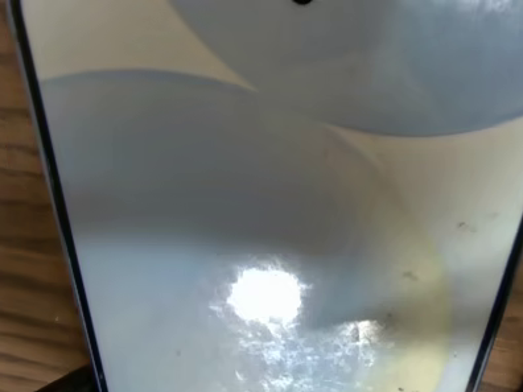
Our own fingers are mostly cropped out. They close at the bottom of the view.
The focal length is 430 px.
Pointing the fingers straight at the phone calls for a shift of 0mm right and 55mm up.
